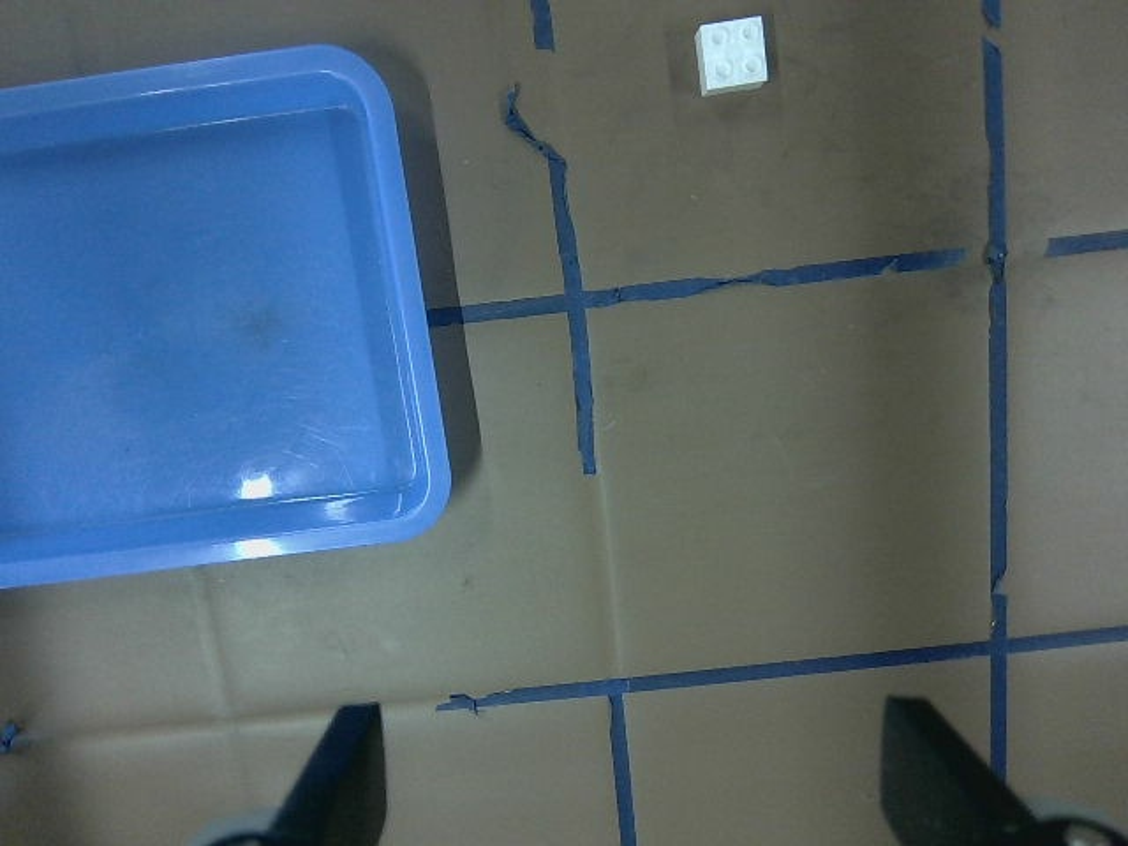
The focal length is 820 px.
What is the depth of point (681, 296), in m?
0.465
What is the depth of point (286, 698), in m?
0.519
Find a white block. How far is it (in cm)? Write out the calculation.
Position in the image: (730, 44)
Endpoints: (699, 59), (765, 52)
Span in pixels = sqrt((765 - 699)^2 + (59 - 52)^2) = 66 px
True span: about 3.4 cm
Distance = focal length * true span / span in pixels = 820 * 3.4 / 66 = 42.2 cm
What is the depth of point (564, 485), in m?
0.488
